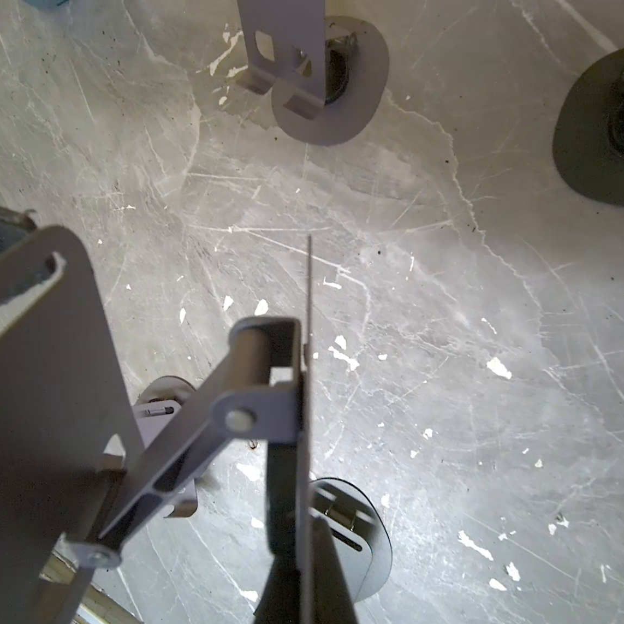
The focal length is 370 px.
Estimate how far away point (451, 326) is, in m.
0.24
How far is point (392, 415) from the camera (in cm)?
25.3
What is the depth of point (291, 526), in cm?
8.4
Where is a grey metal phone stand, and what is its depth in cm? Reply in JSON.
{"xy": [325, 62], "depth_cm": 20.1}
